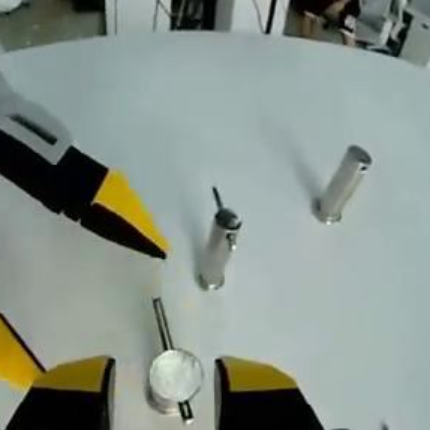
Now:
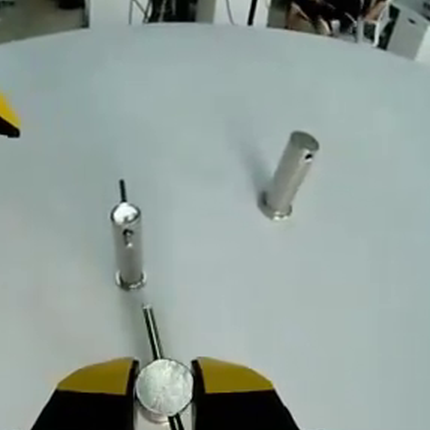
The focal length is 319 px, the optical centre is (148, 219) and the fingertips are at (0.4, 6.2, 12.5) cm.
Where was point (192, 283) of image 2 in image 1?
[260, 284]
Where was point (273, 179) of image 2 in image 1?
[327, 187]
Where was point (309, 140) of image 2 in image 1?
[363, 153]
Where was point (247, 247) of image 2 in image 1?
[305, 251]
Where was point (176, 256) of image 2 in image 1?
[244, 259]
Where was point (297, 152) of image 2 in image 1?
[353, 164]
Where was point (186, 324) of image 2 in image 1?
[243, 325]
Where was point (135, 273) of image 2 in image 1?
[216, 274]
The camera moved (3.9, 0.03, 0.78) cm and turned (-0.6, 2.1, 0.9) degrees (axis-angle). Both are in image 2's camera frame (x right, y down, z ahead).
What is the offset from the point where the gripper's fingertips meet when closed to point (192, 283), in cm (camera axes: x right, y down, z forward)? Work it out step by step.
In image 1: (260, 284)
Lens distortion: too large to triangulate
Estimated depth ≈ 18.7 cm
Right of the camera ≈ 2.7 cm
Down from the camera ≈ 3.9 cm
From the fingertips = (right, down, depth) − fingertips = (2.7, 3.9, 18.7) − (0.4, 6.2, 12.5) = (2.3, -2.3, 6.2) cm
If I closed now, would that point be between the fingertips? no
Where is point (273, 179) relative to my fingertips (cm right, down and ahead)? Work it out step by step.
In image 1: (327, 187)
Lens distortion: too large to triangulate
Estimated depth ≈ 20.6 cm
Right of the camera ≈ 8.6 cm
Down from the camera ≈ -2.8 cm
From the fingertips = (right, down, depth) − fingertips = (8.6, -2.8, 20.6) − (0.4, 6.2, 12.5) = (8.2, -9.0, 8.1) cm
If I closed now, would that point be between the fingertips? no
